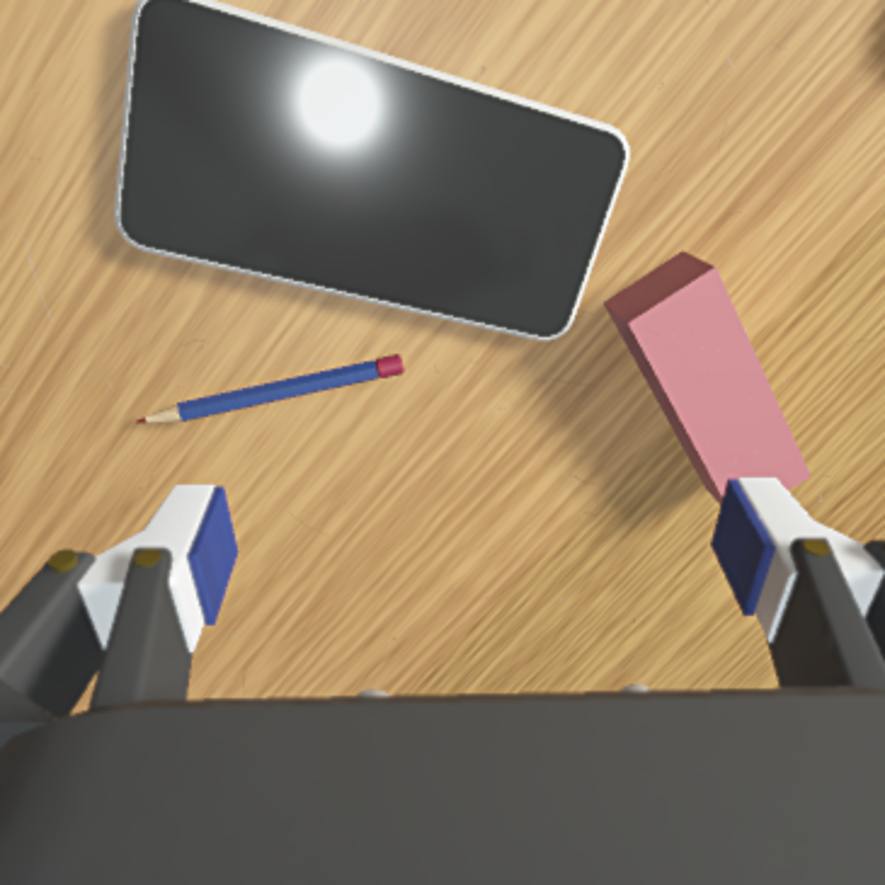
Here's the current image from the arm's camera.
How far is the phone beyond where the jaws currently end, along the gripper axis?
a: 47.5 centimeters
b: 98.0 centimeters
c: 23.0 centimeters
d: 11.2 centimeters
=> d
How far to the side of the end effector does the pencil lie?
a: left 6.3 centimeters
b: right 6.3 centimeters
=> a
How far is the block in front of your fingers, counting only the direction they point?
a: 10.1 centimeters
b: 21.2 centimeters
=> a
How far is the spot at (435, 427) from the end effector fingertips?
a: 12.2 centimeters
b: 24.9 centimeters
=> a
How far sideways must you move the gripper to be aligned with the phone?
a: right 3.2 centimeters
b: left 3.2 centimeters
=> b
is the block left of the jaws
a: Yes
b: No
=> b
